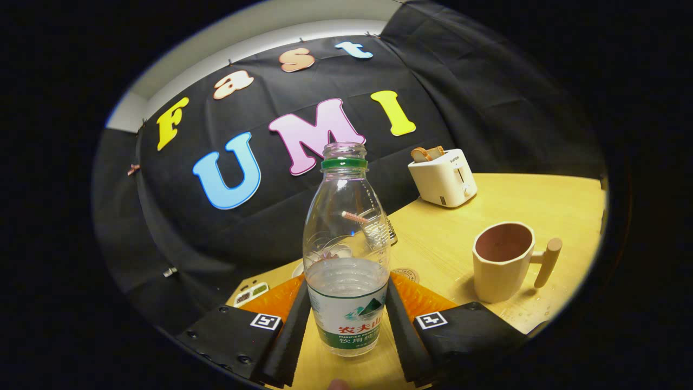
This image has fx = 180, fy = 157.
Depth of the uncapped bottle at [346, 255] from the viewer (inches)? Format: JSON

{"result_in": 3.9}

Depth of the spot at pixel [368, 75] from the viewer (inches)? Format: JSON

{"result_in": 28.7}

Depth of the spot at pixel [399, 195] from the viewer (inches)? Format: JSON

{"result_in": 30.1}

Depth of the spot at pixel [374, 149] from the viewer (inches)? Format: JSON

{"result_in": 28.9}

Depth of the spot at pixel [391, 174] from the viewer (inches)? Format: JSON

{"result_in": 29.6}

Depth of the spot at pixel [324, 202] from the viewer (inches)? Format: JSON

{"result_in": 4.1}

